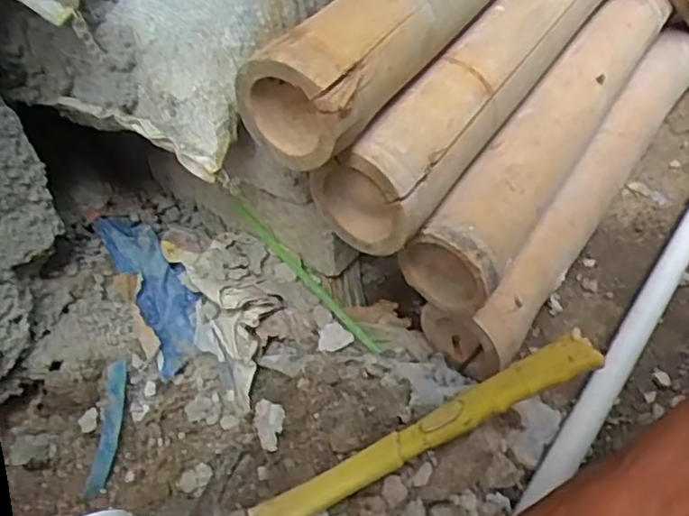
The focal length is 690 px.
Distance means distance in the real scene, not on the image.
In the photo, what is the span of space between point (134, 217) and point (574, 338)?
1.190 feet

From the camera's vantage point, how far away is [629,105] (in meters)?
0.64

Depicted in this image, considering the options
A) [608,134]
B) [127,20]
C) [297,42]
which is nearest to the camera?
[297,42]

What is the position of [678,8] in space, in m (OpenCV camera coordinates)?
(0.335, -0.250, 0.688)

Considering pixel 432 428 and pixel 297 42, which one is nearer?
pixel 297 42

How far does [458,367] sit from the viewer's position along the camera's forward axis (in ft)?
1.70

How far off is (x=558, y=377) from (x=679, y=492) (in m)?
0.11

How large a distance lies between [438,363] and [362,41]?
257 millimetres

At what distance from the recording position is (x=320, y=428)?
45.8 cm

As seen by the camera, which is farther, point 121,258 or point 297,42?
point 121,258

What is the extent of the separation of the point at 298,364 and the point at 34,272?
203mm

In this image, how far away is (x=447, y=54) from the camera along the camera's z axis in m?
0.45

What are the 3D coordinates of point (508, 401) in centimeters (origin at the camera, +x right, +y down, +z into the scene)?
(9.7, 8.5, 40.7)

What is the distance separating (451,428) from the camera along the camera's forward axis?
0.41 m

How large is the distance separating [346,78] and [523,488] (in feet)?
0.94

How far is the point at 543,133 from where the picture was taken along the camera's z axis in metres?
0.51

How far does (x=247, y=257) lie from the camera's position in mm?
556

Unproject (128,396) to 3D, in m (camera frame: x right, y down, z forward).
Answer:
(-0.163, 0.105, 0.520)

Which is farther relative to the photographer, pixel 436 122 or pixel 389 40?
pixel 436 122

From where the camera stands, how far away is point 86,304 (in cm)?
53.7

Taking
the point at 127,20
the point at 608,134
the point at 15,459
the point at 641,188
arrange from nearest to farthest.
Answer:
the point at 127,20 < the point at 15,459 < the point at 608,134 < the point at 641,188

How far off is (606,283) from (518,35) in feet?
0.75

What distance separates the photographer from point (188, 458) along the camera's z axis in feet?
1.58
